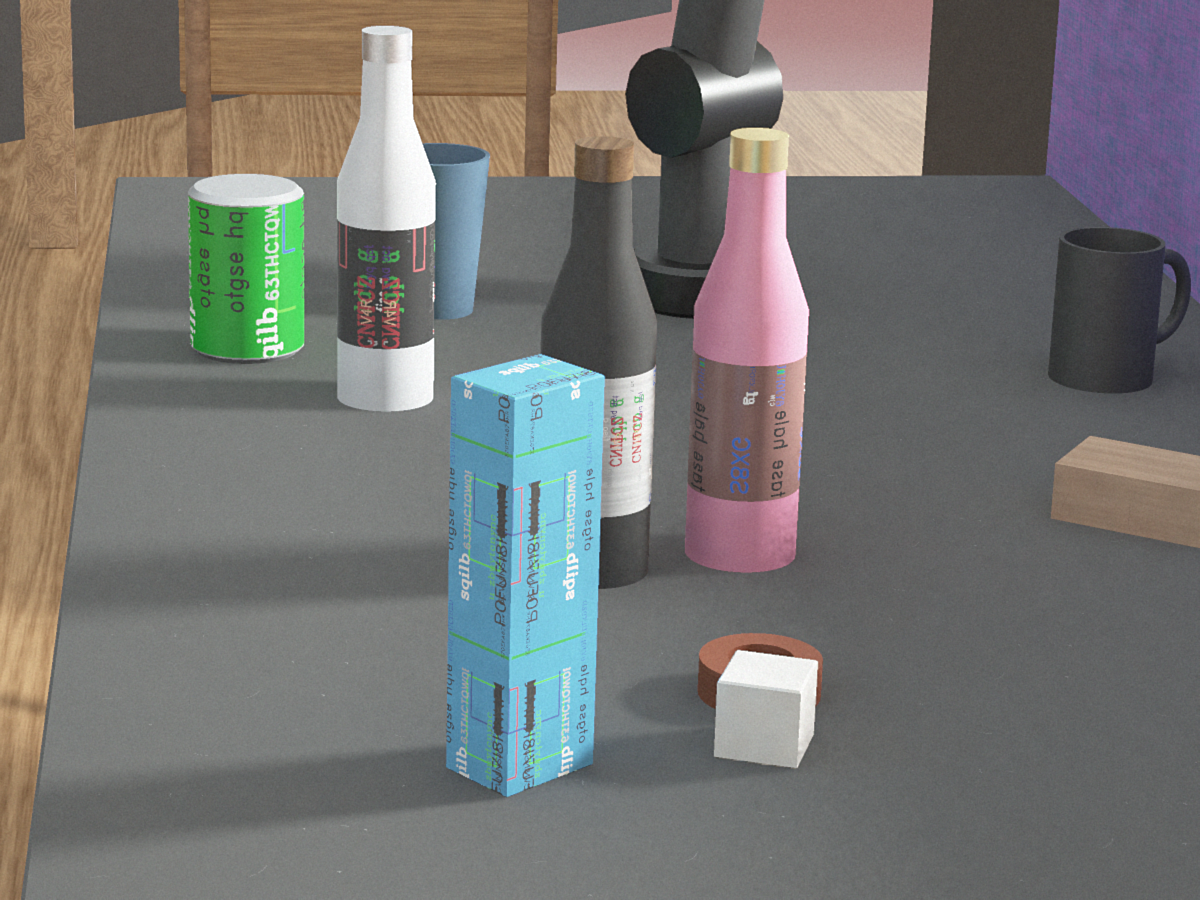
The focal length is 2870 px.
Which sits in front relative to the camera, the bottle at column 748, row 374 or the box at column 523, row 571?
the box

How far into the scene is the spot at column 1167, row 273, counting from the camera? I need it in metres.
approximately 2.13 m

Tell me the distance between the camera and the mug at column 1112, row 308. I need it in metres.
approximately 1.83 m

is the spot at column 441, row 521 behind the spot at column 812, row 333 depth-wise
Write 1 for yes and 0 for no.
0

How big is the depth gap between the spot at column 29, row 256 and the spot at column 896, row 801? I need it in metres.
approximately 3.60 m

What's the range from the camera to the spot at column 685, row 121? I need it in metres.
approximately 1.95 m

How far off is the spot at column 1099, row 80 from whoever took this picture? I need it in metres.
approximately 2.29 m

